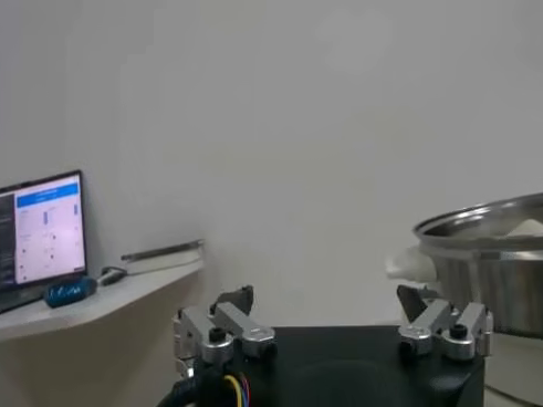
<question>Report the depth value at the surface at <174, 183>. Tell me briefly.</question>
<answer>Depth: 78.6 centimeters.</answer>
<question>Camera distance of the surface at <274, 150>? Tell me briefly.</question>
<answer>Close to 74.1 centimeters.</answer>
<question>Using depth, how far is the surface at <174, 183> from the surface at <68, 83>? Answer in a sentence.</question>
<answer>I'd say 32.8 centimeters.</answer>
